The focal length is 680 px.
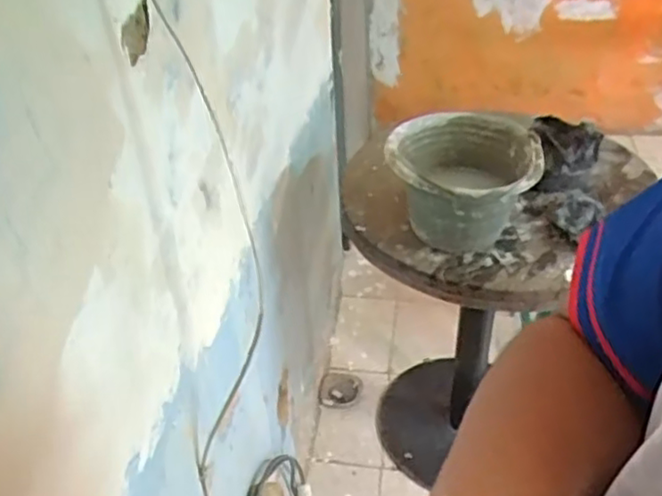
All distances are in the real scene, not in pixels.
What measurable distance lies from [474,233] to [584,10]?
1.726 m

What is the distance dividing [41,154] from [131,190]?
165mm

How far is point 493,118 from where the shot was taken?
3.899 feet

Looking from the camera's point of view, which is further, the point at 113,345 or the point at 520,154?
the point at 520,154

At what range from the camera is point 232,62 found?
3.204 ft

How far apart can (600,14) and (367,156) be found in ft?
5.116

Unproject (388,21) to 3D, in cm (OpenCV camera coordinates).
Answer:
(22.3, -88.5, 262.5)

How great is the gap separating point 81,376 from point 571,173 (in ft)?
3.110

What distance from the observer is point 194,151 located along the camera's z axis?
86.2cm

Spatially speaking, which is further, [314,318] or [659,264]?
[314,318]

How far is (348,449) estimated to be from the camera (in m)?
1.759

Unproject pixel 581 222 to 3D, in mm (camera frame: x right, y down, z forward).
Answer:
(426, -44, 1166)

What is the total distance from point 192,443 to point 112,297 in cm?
31.2

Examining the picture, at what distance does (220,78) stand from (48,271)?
504 millimetres

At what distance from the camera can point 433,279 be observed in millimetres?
1134

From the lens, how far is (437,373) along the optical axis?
1943mm

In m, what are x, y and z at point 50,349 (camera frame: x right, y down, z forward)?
(-0.230, 0.083, 0.550)

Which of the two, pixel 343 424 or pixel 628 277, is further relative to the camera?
pixel 343 424

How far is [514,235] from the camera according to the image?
118.0 cm

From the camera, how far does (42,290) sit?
52.6 cm

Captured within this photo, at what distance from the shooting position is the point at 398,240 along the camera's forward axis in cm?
118.5

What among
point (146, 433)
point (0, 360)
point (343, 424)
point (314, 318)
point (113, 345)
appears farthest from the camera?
point (314, 318)

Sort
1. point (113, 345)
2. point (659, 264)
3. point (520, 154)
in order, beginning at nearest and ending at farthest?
1. point (659, 264)
2. point (113, 345)
3. point (520, 154)
